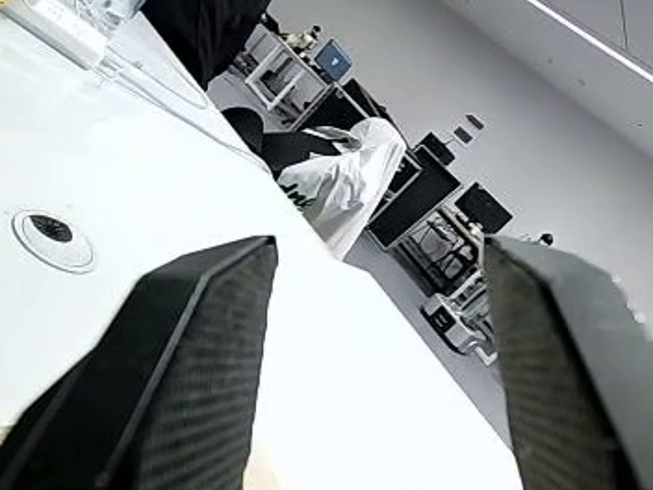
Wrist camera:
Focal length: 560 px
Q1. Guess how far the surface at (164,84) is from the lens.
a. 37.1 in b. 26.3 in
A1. a.

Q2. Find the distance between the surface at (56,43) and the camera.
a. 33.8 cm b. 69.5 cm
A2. b.

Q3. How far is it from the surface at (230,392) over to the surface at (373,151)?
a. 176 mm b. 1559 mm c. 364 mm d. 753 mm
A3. b.

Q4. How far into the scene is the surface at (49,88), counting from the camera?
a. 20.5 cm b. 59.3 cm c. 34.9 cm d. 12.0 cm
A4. b.

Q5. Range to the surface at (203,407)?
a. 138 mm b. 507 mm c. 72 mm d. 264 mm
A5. c.

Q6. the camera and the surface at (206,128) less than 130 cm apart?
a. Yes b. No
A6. a.

